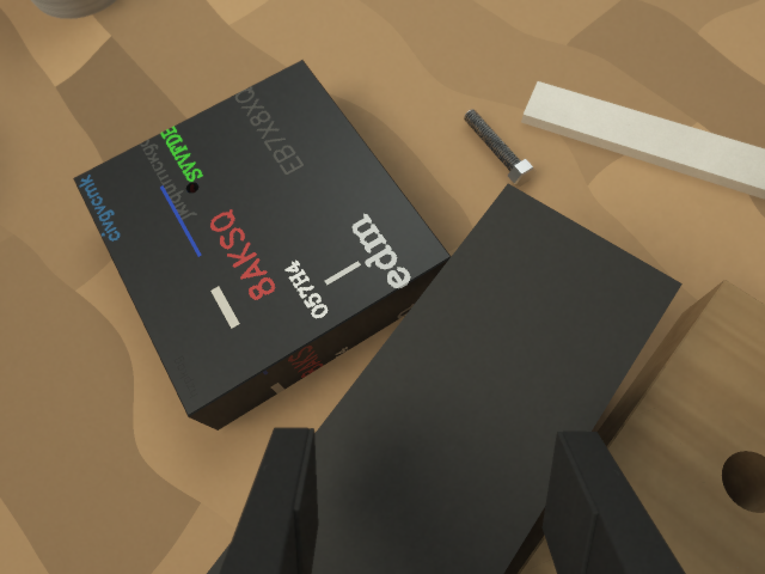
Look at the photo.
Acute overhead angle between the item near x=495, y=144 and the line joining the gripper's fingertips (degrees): 56
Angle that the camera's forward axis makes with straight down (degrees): 22
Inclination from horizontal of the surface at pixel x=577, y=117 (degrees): 0
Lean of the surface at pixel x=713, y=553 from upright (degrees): 90
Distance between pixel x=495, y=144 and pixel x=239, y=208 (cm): 10
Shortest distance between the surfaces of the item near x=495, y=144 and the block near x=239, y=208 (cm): 5
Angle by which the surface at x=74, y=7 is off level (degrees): 83
